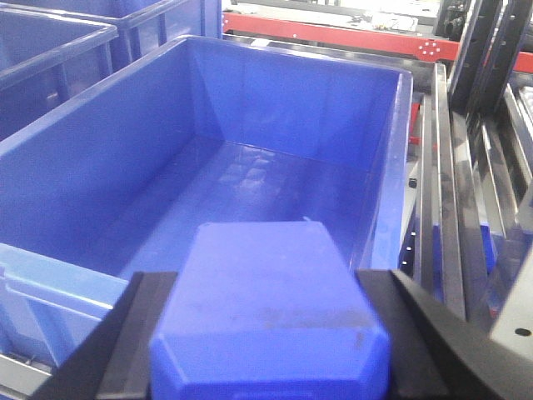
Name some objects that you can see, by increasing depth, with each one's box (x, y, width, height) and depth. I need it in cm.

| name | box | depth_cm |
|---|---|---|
| blue plastic bin | [151, 222, 239, 178] | 7.5 |
| blue plastic bin | [0, 244, 127, 123] | 29.2 |
| blue plastic bin | [0, 37, 411, 241] | 52.4 |
| blue plastic bin | [0, 8, 117, 133] | 53.8 |

